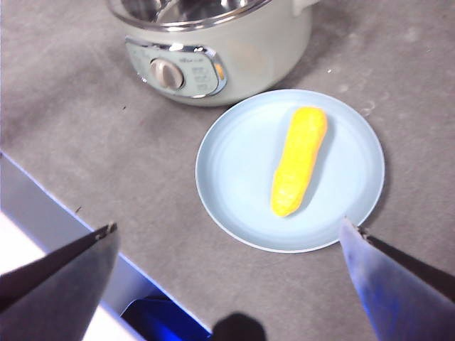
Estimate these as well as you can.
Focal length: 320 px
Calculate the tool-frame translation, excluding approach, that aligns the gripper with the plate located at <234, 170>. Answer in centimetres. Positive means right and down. [0.3, 6.4]
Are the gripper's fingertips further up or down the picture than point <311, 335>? up
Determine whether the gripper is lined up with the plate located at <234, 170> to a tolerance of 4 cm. no
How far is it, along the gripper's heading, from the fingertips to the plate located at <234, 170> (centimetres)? 23.2
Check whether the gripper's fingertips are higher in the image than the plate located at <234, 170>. no
